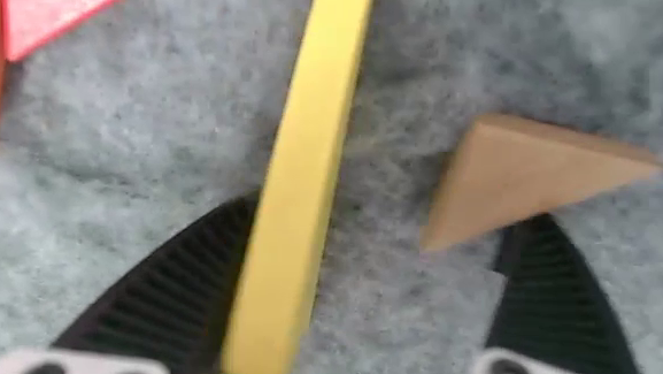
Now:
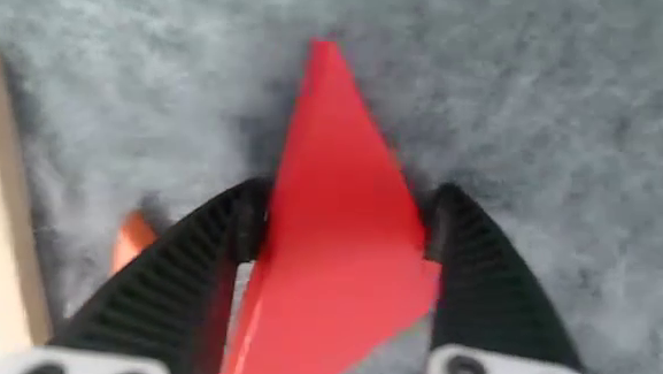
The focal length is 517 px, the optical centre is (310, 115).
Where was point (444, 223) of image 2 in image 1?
on the gripper
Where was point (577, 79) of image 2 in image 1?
out of view
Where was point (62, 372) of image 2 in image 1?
on the gripper
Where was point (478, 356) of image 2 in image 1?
on the gripper
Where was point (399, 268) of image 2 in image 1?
out of view
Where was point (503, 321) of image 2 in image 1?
on the gripper
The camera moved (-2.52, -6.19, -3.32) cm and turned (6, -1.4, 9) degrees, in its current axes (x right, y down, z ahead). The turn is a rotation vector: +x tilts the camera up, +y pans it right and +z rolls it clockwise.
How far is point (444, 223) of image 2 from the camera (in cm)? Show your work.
In image 1: it moves with the camera, so can't triangulate
Depth ≈ 10.6 cm
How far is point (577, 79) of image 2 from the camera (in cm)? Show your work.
In image 1: out of view, so can't triangulate
Depth ≈ 10.1 cm
